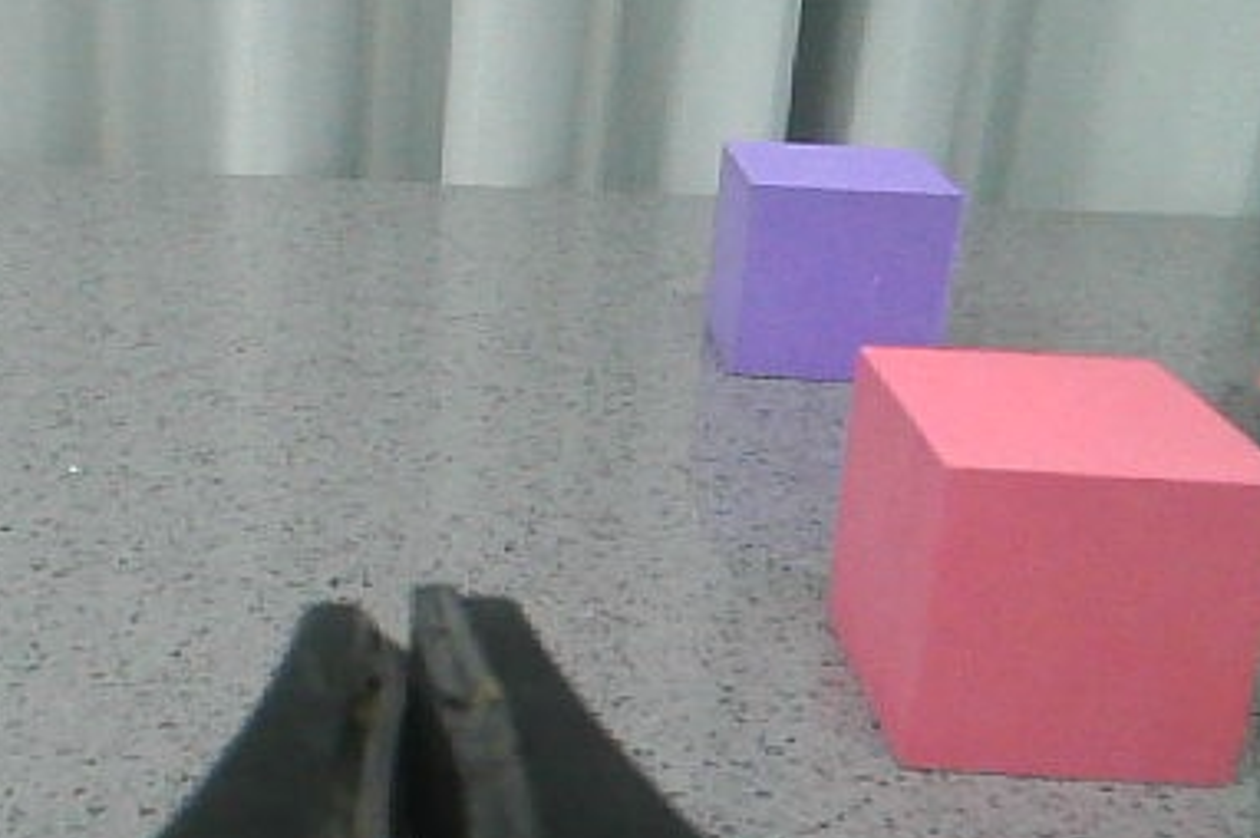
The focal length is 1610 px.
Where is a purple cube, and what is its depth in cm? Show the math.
Location: (836, 239)
Edge pixels: (827, 376), (843, 146)
Span in the image = sqrt((843 - 827)**2 + (376 - 146)**2) = 231 px
Physical span ~ 7.3 cm
Distance = focal length * physical span / span in the image = 1610 * 7.3 / 231 = 50.9 cm
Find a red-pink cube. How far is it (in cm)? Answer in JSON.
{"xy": [1063, 529], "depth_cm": 27.9}
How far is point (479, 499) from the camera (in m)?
0.396
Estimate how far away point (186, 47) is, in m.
0.718
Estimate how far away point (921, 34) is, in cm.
68.4
